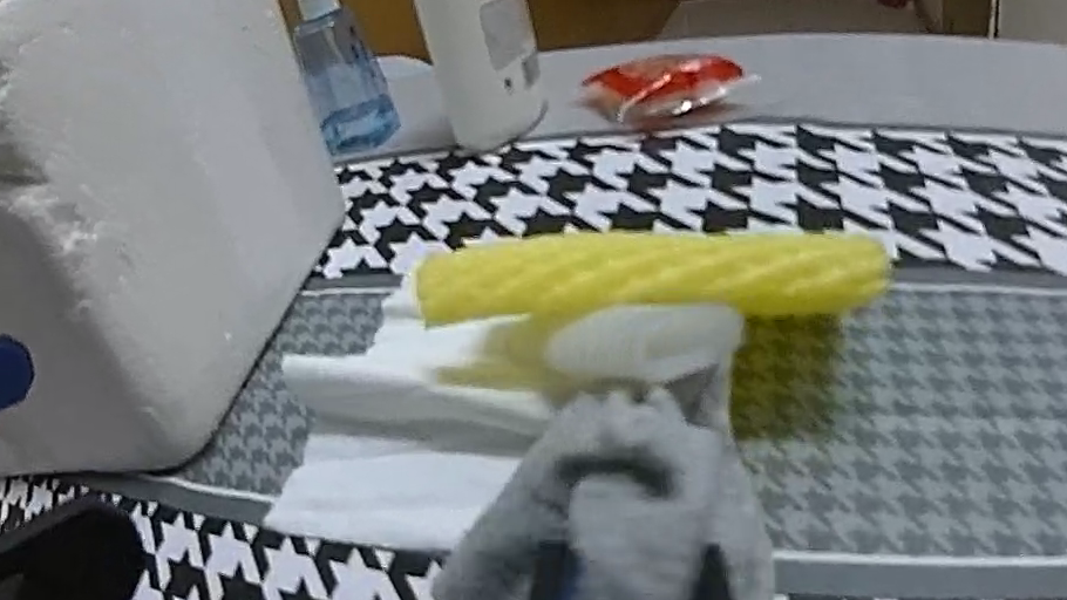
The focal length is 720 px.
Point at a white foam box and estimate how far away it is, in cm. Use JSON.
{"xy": [100, 177], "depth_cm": 16.3}
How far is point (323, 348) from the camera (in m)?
0.248
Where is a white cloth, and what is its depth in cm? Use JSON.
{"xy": [426, 421], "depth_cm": 20.1}
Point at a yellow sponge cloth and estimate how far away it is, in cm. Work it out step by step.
Pixel: (556, 273)
Opposite edges: (415, 281), (889, 269)
Size in pixels = √((889 - 415)² + (281 - 269)²) = 474 px
True size ≈ 11.5 cm
Distance from the camera = focal length × true size / size in pixels = 720 × 11.5 / 474 = 17.5 cm
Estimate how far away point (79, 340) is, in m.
0.168
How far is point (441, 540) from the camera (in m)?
0.173
